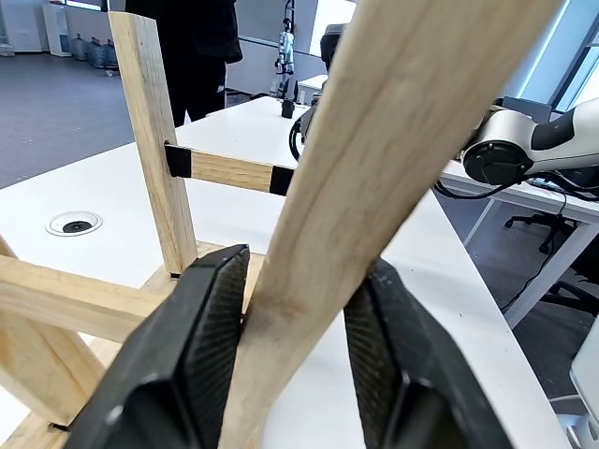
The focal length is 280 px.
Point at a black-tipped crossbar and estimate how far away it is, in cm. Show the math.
Pixel: (228, 169)
Edges: (224, 184), (229, 157)
Span in pixels = √((229 − 224)² + (184 − 157)²) = 27 px
Physical span ≈ 2.2 cm
Distance = focal length × physical span ÷ span in pixels = 280 × 2.2 ÷ 27 = 22.8 cm
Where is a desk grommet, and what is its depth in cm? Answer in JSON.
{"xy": [74, 223], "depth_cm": 35.9}
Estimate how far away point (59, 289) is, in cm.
10.3
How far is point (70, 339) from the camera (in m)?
0.157
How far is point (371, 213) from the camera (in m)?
0.062
